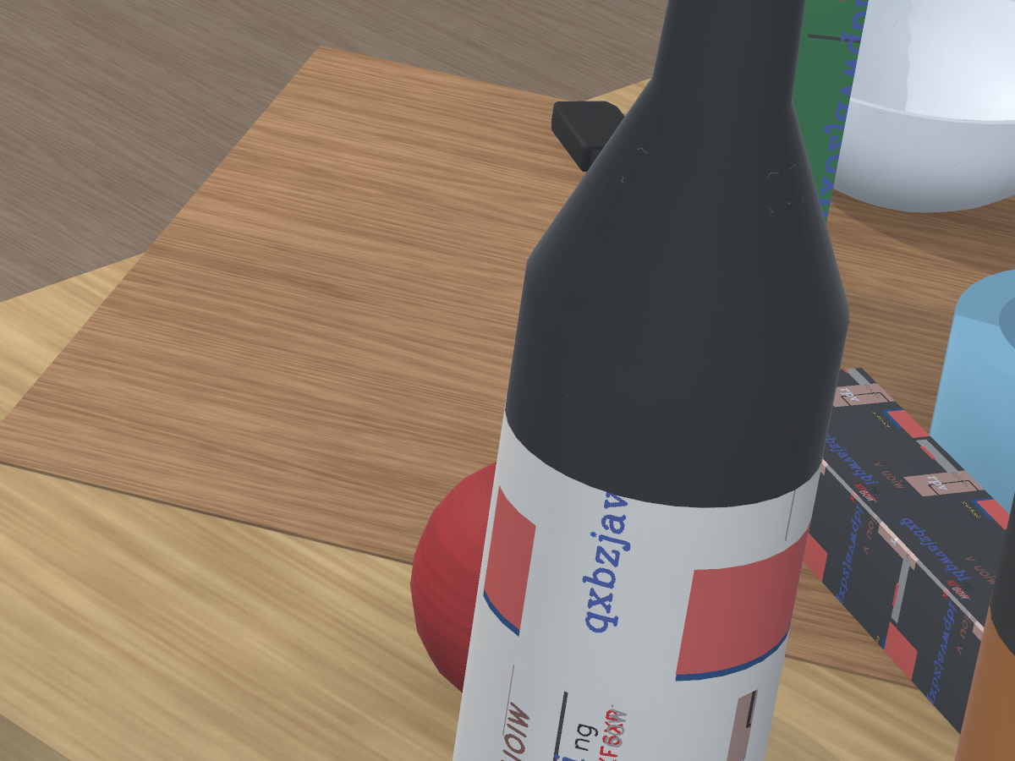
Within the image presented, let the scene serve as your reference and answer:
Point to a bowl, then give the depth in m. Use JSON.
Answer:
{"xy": [936, 79], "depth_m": 1.442}

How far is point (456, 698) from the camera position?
1048mm

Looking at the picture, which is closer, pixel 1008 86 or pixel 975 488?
pixel 975 488

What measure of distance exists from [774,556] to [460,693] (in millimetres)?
199

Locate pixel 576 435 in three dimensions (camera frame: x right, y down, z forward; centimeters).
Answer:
(1.6, 1.2, 85.3)

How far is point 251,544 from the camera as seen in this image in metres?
1.107

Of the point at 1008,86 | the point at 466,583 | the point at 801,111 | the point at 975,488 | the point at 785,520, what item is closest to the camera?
the point at 785,520

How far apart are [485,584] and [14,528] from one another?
9.68 inches

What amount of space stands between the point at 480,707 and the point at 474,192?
46.4cm

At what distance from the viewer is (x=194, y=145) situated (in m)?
3.105

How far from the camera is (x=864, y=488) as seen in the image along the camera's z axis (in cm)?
111.0

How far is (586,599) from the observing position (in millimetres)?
868

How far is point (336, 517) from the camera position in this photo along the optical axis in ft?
3.694

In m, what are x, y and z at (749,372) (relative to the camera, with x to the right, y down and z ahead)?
(0.054, -0.002, 0.839)

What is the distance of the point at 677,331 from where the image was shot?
835 mm

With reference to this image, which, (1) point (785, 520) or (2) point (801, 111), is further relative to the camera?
(2) point (801, 111)

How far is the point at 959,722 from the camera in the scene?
41.82 inches

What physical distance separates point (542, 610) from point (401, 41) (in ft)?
8.231
